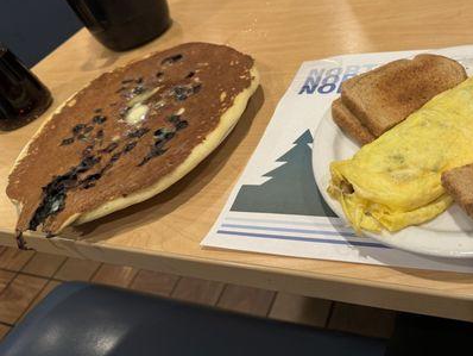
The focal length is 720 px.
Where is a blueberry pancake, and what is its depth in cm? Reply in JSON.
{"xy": [128, 136], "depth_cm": 63.2}
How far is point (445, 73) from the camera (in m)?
0.561
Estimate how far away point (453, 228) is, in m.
0.463
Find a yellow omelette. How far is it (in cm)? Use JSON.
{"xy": [452, 141], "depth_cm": 48.9}
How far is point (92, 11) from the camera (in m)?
0.793
